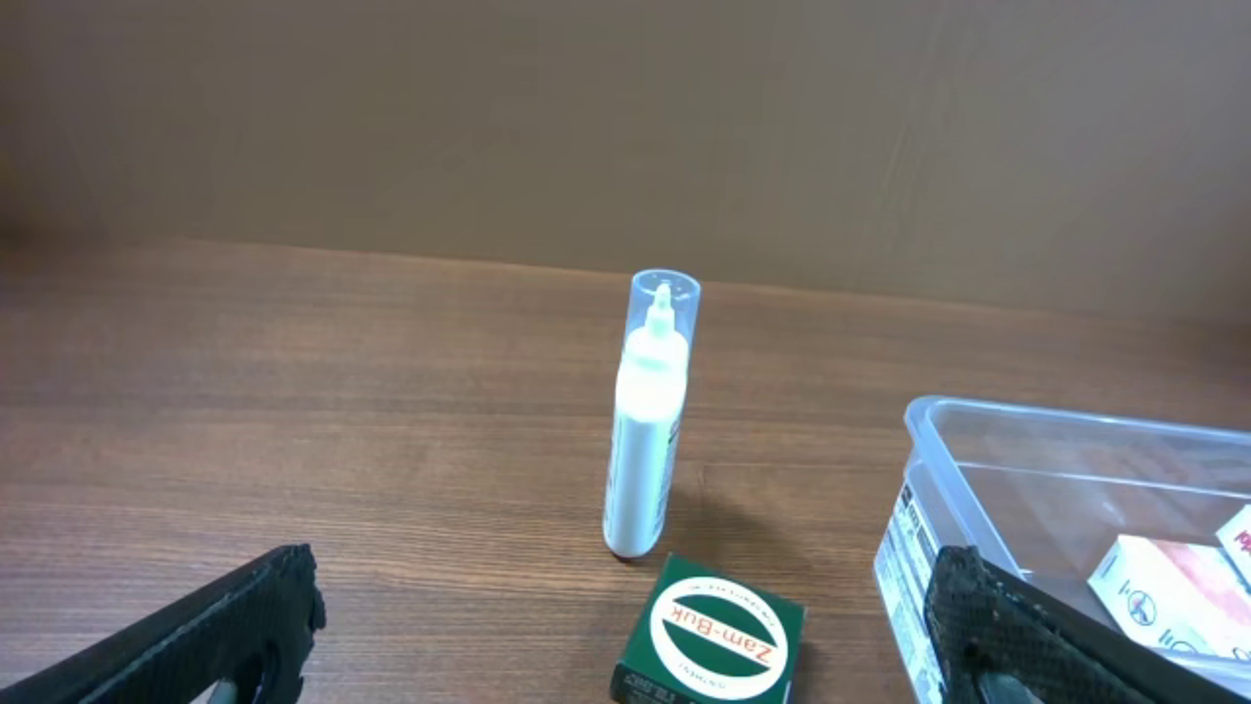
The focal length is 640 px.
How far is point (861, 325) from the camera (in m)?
0.584
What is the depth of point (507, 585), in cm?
29.8
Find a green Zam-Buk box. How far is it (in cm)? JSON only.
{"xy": [714, 642], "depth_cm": 25.4}
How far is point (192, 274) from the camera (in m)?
0.541
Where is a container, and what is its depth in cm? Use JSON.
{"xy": [1036, 482], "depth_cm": 30.7}
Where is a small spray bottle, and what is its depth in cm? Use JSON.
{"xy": [649, 372], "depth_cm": 27.2}
